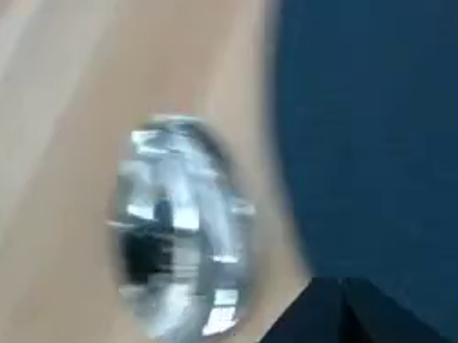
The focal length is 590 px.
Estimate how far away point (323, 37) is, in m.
0.202
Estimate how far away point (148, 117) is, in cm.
20.6
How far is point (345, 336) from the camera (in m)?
0.083
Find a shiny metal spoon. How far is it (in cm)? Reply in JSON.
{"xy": [181, 212], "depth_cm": 18.0}
